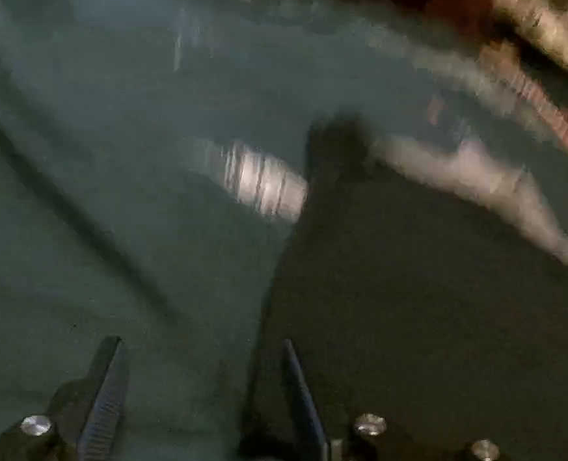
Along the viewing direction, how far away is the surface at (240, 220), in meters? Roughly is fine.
0.24
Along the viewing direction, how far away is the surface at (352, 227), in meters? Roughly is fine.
0.27
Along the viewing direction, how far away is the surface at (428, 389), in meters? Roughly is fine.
0.20
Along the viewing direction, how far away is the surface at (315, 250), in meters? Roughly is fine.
0.24
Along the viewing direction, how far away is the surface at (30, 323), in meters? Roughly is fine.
0.15
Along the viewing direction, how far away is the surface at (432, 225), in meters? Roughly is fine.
0.30
